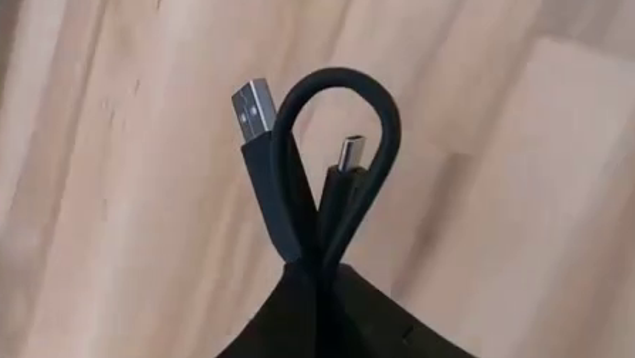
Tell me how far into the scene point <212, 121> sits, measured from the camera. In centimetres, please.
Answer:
That's 21.0 centimetres.
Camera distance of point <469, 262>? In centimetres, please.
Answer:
Point <469, 262> sits about 19.0 centimetres away.
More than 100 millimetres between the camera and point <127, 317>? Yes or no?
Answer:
yes
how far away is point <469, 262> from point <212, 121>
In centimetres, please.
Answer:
Straight line: 12.7 centimetres.
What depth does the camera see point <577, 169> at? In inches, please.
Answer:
The camera is 7.1 inches from point <577, 169>.
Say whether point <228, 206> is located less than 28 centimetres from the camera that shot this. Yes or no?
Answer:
yes
